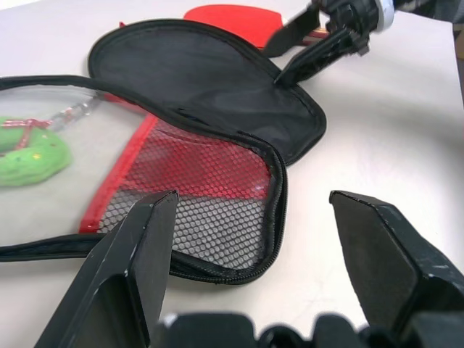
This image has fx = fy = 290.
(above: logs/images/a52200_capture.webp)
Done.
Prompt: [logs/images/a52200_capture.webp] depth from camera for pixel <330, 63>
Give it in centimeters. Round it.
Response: 28

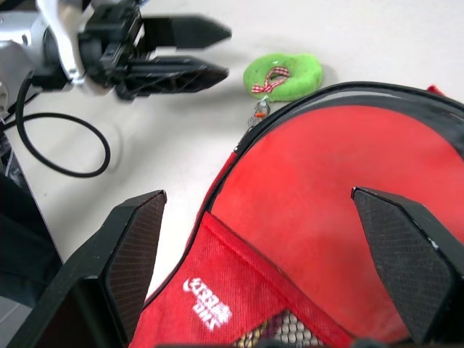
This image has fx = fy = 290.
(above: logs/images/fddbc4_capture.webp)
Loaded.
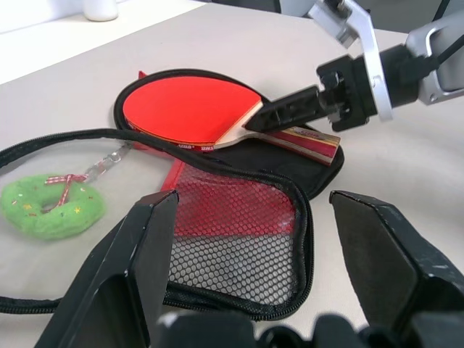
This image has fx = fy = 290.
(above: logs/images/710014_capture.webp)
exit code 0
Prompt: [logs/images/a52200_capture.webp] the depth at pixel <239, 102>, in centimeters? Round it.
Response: 28

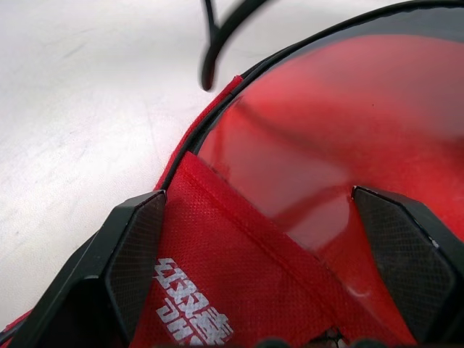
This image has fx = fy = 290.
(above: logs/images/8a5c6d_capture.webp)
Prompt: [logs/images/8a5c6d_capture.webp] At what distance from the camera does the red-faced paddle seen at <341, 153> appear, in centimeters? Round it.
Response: 11

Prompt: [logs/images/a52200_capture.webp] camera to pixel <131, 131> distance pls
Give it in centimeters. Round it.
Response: 25

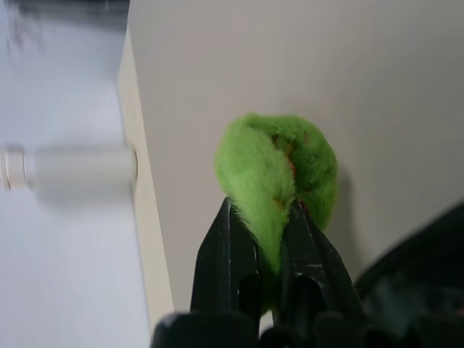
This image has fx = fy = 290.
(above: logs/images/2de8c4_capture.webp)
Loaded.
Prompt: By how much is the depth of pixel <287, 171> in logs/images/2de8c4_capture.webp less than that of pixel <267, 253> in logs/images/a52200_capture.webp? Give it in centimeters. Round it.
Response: 10

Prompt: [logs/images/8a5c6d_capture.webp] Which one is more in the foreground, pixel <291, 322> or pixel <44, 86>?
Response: pixel <291, 322>

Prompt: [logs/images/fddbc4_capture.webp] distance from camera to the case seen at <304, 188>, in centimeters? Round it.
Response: 19

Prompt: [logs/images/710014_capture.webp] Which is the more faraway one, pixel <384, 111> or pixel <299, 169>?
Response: pixel <299, 169>

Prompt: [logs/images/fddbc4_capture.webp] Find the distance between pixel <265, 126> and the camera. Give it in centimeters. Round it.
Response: 23

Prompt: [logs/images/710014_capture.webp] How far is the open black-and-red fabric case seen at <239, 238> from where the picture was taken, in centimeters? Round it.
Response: 21

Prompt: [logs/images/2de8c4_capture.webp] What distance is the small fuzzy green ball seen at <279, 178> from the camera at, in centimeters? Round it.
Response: 7

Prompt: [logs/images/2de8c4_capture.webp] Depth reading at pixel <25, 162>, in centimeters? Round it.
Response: 47

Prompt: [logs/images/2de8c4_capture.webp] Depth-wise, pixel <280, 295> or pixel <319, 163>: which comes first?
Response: pixel <280, 295>

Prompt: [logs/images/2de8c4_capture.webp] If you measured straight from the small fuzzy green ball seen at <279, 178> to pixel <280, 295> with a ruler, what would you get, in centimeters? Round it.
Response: 3

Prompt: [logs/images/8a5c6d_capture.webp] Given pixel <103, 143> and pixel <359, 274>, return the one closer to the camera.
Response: pixel <359, 274>

